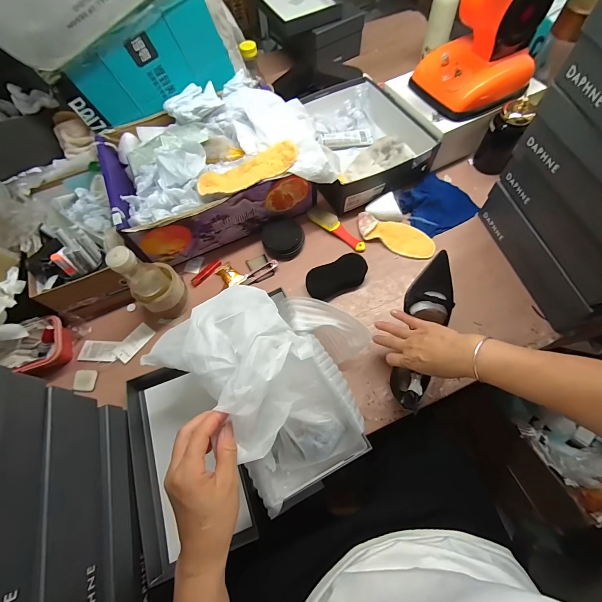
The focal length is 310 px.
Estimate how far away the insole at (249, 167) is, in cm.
58.5
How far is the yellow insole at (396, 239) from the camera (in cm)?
66.9
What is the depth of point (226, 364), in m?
0.34
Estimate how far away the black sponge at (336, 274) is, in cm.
63.3
